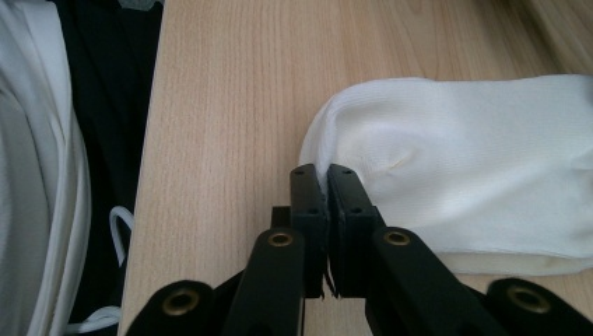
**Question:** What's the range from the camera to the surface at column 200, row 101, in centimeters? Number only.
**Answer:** 12.3

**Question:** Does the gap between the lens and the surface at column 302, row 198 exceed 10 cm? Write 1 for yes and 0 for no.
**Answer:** 0

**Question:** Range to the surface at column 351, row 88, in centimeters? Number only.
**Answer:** 11.7

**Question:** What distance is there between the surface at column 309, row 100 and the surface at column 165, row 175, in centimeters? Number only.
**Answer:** 6.5

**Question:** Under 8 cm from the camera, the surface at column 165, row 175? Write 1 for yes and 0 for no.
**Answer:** 0

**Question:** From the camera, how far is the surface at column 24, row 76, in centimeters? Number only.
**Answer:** 14.7

